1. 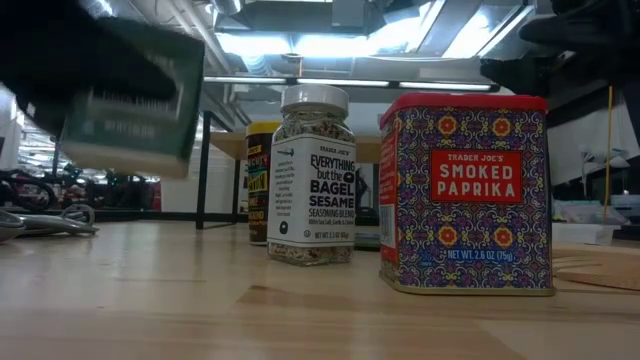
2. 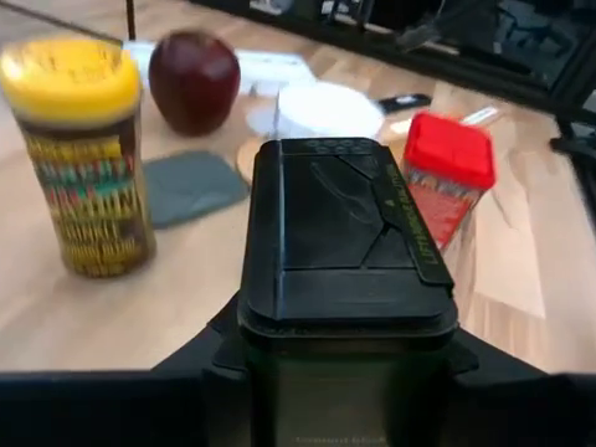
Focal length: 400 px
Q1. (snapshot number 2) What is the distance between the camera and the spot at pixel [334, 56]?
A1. 569mm.

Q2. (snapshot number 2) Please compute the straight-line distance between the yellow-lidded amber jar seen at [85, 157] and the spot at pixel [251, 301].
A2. 129mm.

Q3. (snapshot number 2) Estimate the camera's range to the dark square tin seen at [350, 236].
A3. 73mm.

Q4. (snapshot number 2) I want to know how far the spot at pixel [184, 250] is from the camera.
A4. 235mm.

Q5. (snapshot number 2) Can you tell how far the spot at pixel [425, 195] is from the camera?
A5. 218mm.

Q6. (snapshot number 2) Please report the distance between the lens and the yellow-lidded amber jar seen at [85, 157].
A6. 157mm.

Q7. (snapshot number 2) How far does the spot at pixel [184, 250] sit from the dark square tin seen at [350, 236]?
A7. 179mm.

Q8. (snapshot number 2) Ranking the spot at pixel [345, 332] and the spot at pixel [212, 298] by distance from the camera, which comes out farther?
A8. The spot at pixel [212, 298].

